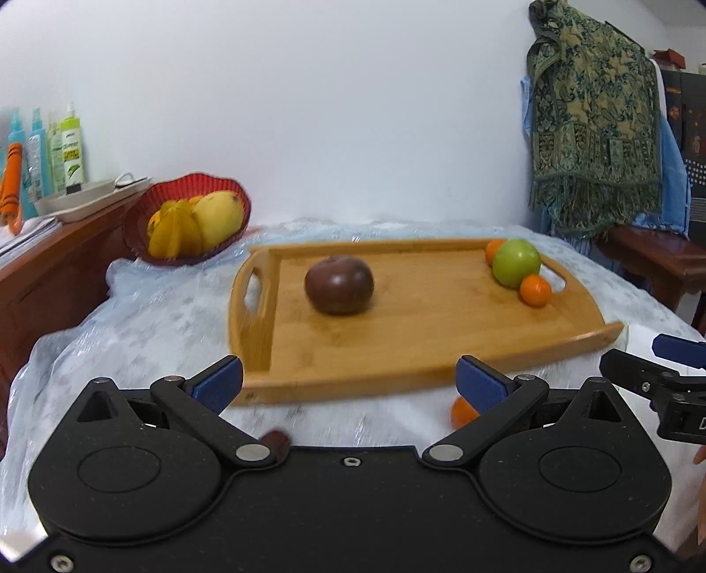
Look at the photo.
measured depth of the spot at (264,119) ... 63.3cm
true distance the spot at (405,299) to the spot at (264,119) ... 52.4cm
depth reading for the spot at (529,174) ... 77.3cm
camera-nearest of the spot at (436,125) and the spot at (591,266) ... the spot at (591,266)
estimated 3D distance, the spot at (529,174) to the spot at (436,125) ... 30.8cm
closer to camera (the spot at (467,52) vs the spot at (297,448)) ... the spot at (297,448)
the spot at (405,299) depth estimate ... 33.9cm
